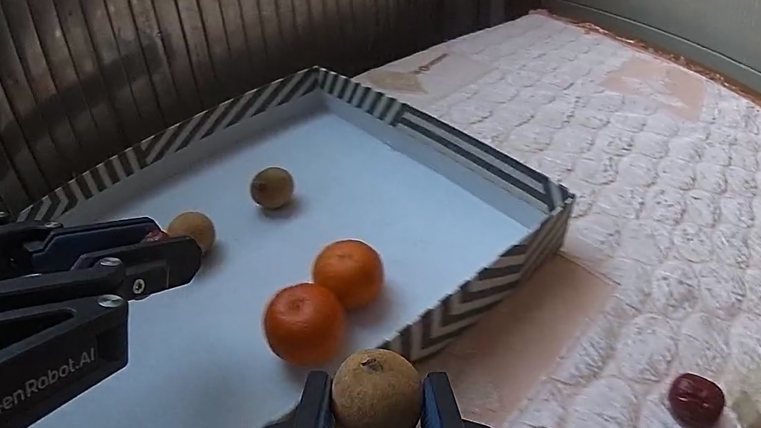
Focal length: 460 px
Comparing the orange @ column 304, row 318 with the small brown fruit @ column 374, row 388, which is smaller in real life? The small brown fruit
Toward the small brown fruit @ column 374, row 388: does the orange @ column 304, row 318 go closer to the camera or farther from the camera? Closer
